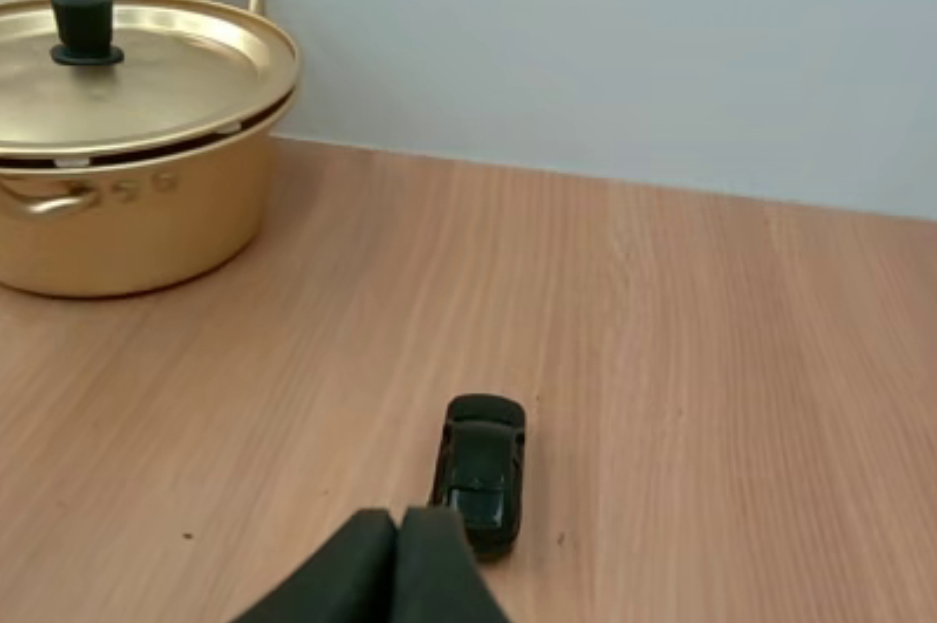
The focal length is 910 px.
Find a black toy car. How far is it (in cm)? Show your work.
Location: (481, 474)
Edges: (433, 474), (520, 479)
Apparent span = √((520 - 433)² + (479 - 474)²) = 87 px
Physical span ≈ 2.7 cm
Depth = focal length × physical span / apparent span = 910 × 2.7 / 87 = 28.2 cm
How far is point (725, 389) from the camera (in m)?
0.349
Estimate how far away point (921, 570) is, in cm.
28.4
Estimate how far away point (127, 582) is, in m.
0.255
